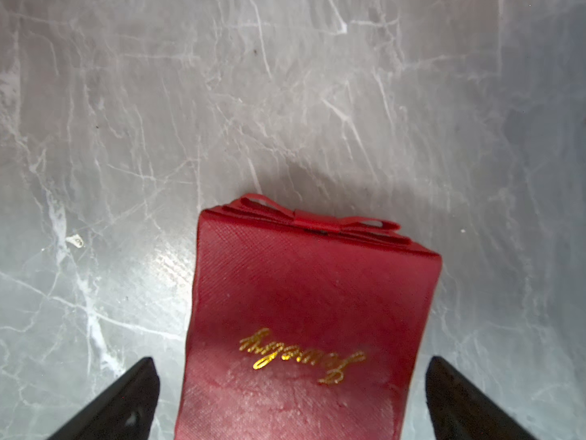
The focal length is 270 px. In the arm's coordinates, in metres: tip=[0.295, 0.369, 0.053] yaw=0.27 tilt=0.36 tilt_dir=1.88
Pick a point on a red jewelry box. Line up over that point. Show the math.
Red jewelry box: at (305, 315)
Where the gripper would land: (292, 368)
Offset right in the image ≈ 0.005 m
Offset up in the image ≈ 0.018 m
Image right, in the arm's axes = (cos(yaw), sin(yaw)) = (cos(0.27), sin(0.27)) = (0.964, 0.267)
Image up, in the arm's axes = (-sin(yaw), cos(yaw)) = (-0.267, 0.964)
Move = offset right · image right + offset up · image up = 0.005 · (0.964, 0.267) + 0.018 · (-0.267, 0.964) = (0.000, 0.019) m
New position = tip + move = (0.295, 0.369) + (0.000, 0.019) = (0.295, 0.388) m
Length of the move = √(0.000² + 0.019²) = 0.019 m
Lined up before the move (within 0.02 m)? 0.019 < 0.02, so yes
